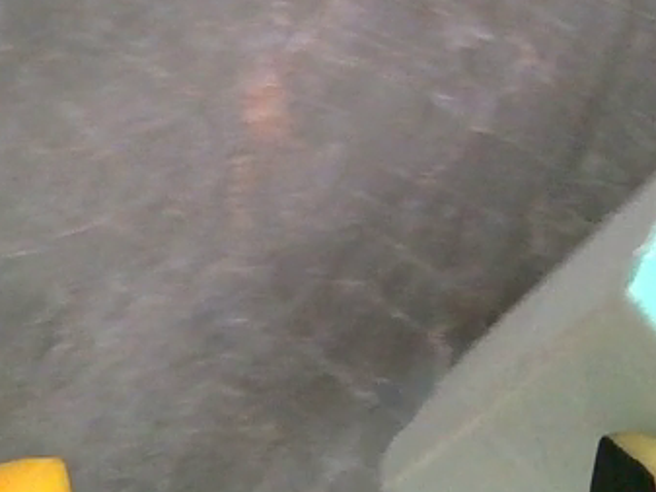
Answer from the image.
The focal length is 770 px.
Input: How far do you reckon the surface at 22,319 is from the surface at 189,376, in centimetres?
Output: 3.7
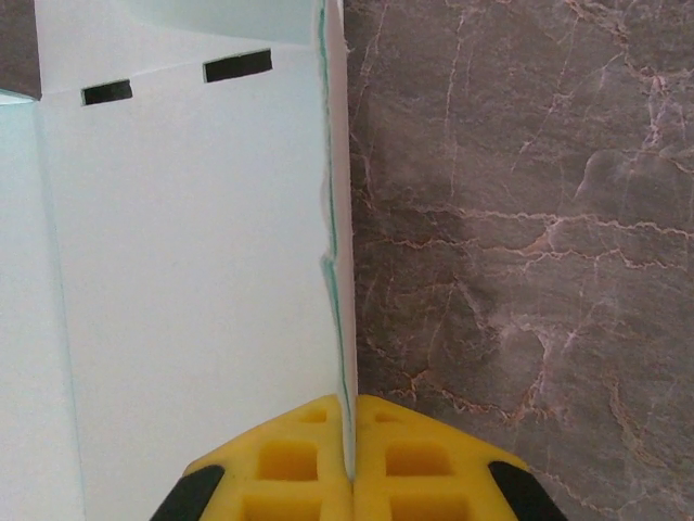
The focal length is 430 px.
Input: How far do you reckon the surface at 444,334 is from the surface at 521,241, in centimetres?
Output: 3.4
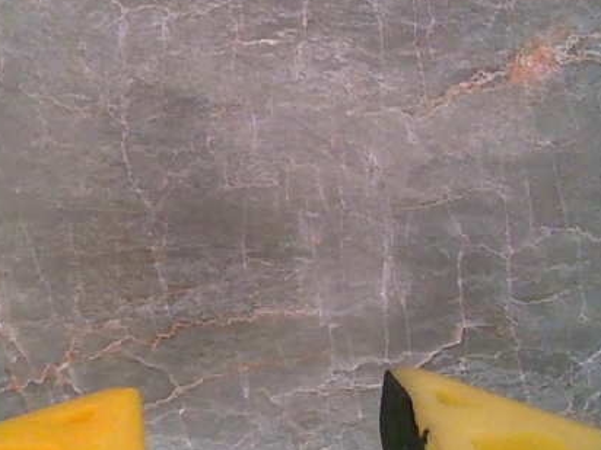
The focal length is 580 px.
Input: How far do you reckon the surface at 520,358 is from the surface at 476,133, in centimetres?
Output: 6.5
